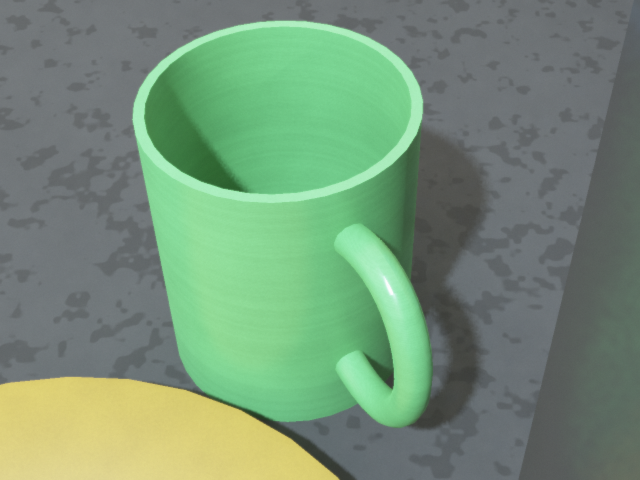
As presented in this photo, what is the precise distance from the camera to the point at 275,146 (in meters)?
0.326

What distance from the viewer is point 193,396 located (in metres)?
0.299

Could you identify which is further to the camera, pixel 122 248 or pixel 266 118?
pixel 122 248

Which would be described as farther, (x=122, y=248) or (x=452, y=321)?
(x=122, y=248)

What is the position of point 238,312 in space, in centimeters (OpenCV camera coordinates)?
(-2.3, 2.0, 27.4)

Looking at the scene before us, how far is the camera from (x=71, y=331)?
0.336 metres

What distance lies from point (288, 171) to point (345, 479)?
0.342 ft

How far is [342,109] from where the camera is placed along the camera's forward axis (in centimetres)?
30.9

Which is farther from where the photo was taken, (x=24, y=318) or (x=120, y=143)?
(x=120, y=143)

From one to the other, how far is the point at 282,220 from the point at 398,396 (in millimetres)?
55

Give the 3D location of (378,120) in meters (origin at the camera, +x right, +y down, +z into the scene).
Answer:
(0.018, -0.036, 0.300)

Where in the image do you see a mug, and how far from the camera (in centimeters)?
(290, 253), 25.4 centimeters

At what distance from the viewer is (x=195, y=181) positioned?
0.247 meters

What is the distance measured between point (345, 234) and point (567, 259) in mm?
132

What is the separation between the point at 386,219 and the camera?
0.263 m

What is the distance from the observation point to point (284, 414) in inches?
12.06

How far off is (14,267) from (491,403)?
17.5 cm

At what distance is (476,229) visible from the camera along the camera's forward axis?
0.366 metres
